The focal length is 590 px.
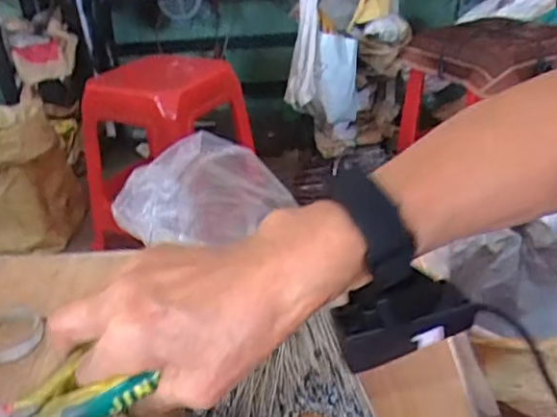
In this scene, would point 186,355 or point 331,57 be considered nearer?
point 186,355

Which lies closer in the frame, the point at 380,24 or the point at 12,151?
the point at 12,151

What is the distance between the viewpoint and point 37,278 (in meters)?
0.46

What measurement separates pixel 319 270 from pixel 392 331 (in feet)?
0.18

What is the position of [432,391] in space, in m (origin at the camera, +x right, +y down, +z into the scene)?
(0.089, 0.106, 0.344)

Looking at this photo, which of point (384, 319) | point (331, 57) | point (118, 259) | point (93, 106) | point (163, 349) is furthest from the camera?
point (331, 57)

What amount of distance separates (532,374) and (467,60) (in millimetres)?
1184

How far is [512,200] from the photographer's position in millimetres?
300

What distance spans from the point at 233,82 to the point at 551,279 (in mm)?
973

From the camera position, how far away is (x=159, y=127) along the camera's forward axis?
1.43 m

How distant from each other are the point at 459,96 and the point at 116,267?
1.80 m

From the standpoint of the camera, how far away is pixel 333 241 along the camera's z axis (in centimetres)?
28.2

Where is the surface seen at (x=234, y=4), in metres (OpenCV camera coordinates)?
(-0.161, -0.742, 2.139)

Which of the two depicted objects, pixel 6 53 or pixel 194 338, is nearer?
pixel 194 338

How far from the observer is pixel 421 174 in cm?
29.8

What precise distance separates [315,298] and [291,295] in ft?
0.04

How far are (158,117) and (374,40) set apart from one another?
2.905 feet

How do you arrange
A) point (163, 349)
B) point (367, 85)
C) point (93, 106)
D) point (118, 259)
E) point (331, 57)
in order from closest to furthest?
point (163, 349) < point (118, 259) < point (93, 106) < point (331, 57) < point (367, 85)

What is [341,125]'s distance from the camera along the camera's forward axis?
2.02m

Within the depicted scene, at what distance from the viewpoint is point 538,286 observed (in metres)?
0.77

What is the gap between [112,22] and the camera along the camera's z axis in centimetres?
221.9

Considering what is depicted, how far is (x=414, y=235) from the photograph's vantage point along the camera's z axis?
0.30m

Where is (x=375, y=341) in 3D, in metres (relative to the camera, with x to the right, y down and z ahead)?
(0.049, 0.067, 0.298)
